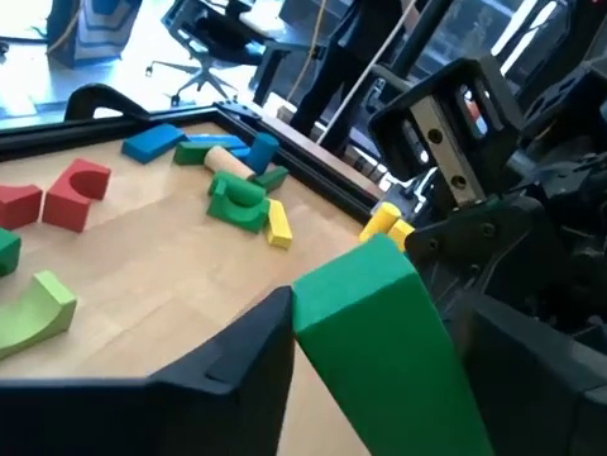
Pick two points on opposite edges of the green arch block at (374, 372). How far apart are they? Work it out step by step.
Actual size: about 2.9 cm
Edge pixels: (332, 394), (448, 336)
Size in pixels = sqrt((448 - 332)^2 + (394 - 336)^2) = 130 px
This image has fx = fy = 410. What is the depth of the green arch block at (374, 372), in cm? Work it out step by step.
Distance from the camera = focal length * actual size / size in pixels = 410 * 2.9 / 130 = 9.1 cm
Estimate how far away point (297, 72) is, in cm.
244.7
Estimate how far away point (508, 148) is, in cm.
15.9
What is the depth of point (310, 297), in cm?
9.9
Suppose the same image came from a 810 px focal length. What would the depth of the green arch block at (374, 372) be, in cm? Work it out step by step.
Distance from the camera = focal length * actual size / size in pixels = 810 * 2.9 / 130 = 18.1 cm
